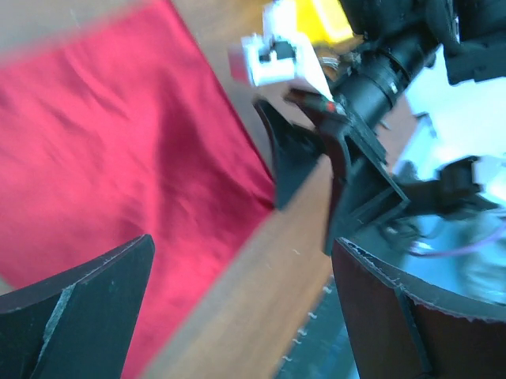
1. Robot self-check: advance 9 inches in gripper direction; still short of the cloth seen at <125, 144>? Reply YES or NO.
NO
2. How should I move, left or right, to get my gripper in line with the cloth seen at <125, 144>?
left
